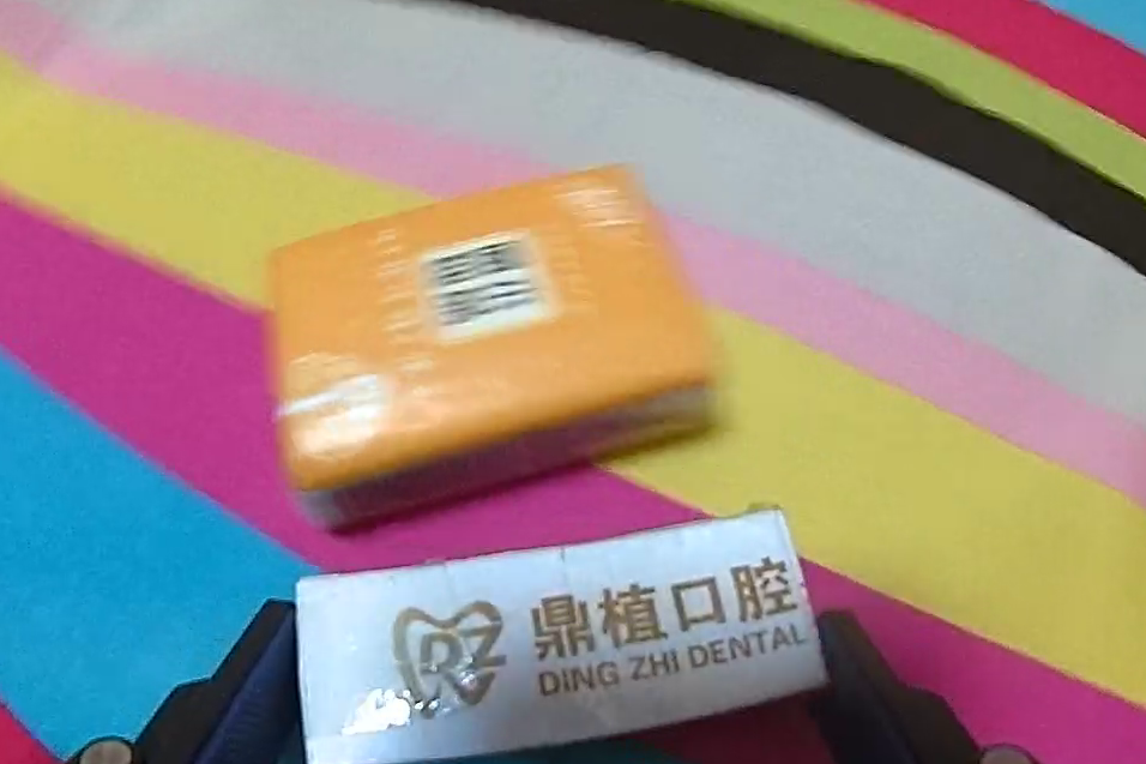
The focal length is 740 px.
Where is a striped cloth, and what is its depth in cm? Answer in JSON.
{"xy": [1030, 409], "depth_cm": 14.0}
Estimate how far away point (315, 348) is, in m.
0.113
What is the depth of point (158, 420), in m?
0.140
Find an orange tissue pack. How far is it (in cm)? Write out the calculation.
Position in the image: (490, 337)
Edge pixels: (275, 398), (690, 281)
Size in pixels = sqrt((690 - 275)**2 + (398 - 281)**2) = 431 px
Real size ~ 7.0 cm
Distance from the camera = focal length * real size / size in pixels = 740 * 7.0 / 431 = 12.0 cm
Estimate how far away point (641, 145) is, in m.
0.176
